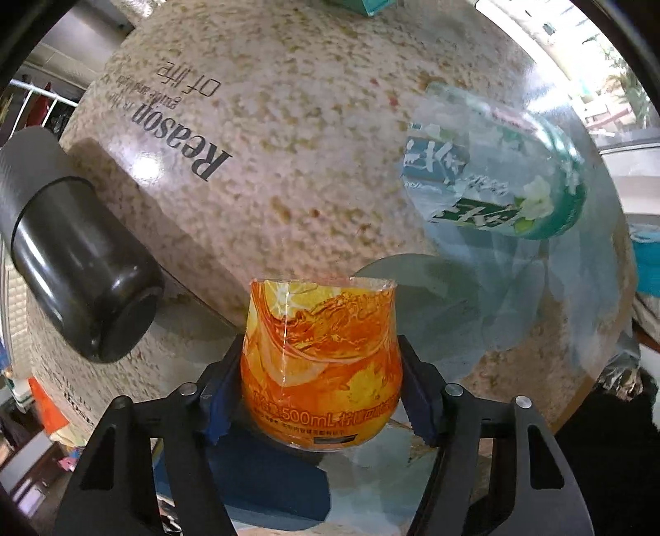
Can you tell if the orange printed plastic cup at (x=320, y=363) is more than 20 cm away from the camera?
No
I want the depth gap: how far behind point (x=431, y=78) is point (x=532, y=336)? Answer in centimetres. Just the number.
3.4
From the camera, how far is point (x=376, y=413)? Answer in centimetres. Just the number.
7.8
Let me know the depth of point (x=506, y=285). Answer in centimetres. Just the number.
14.8
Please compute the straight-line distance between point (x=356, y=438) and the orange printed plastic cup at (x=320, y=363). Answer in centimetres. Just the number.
3.5
